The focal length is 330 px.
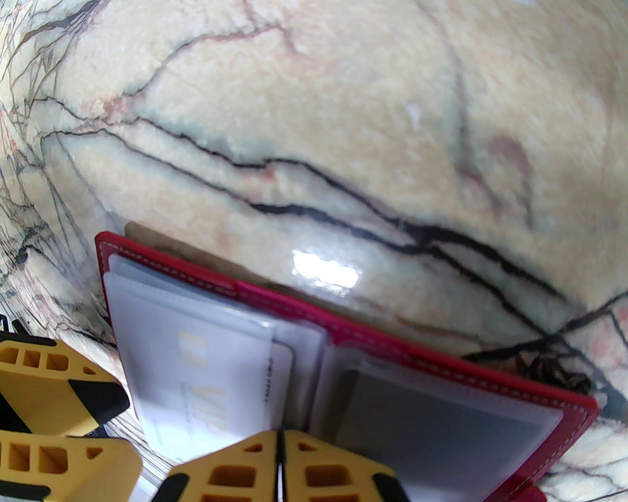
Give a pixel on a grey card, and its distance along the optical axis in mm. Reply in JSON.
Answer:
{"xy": [431, 422], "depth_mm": 61}

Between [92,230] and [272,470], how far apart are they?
4.17 inches

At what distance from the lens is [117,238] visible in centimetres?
9.4

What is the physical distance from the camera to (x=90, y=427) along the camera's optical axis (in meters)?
0.105

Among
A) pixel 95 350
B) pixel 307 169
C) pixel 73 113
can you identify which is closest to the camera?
pixel 307 169

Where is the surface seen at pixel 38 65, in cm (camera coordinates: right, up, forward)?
(-12.8, 9.8, 10.8)

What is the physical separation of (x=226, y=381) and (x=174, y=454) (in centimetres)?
6.7

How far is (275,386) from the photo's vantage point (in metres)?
0.078

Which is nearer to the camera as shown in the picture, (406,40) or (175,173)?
(406,40)

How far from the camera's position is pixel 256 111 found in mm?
66

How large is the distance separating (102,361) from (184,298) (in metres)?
0.116

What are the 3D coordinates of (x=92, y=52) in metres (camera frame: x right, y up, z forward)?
(-0.069, 0.073, 0.085)

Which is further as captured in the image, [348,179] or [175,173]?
[175,173]

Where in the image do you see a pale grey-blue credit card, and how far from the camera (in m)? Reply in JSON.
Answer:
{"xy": [196, 377], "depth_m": 0.088}

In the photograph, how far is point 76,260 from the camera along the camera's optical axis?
0.426 ft

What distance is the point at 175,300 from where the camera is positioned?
3.19 inches

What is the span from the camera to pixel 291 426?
0.272ft

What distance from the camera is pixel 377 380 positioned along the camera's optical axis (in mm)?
64

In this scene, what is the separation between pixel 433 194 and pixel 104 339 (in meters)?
0.154
